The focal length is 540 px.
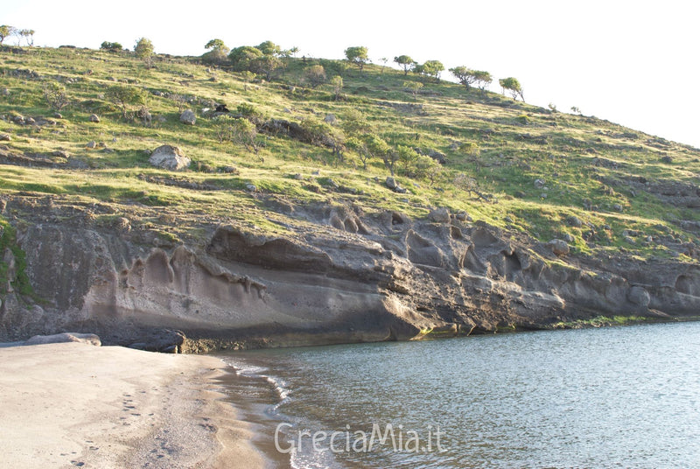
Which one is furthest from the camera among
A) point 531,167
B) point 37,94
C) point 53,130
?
point 531,167

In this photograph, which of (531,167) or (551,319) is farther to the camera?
(531,167)

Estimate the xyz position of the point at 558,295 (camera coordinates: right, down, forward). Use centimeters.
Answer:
(1793, 523, 4634)

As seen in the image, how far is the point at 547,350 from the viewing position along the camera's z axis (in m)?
31.3

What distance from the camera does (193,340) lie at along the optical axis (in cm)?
3234

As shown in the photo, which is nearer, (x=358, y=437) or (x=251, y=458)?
(x=251, y=458)

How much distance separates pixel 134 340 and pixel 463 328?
2343cm

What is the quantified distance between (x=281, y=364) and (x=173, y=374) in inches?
251

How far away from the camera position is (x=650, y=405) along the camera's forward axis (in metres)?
18.8

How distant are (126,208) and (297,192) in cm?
1420

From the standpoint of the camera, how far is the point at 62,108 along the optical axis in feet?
213

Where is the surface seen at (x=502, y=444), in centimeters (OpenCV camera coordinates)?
(419, 577, 1480)

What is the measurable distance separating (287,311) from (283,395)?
1567 centimetres

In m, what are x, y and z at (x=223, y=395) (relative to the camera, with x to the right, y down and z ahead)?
(-4.54, 5.77, 19.38)

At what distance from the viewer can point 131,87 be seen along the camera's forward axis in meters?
66.8

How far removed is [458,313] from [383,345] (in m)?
8.49

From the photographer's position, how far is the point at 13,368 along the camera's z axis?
18.2 m

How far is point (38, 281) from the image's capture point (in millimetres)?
30266

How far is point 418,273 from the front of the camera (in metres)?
40.9

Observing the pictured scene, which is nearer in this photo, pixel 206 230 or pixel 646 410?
pixel 646 410

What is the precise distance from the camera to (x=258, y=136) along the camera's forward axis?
6912 centimetres

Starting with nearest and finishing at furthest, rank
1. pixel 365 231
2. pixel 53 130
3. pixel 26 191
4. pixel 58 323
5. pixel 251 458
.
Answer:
pixel 251 458 < pixel 58 323 < pixel 26 191 < pixel 365 231 < pixel 53 130

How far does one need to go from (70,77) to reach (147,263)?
5990cm
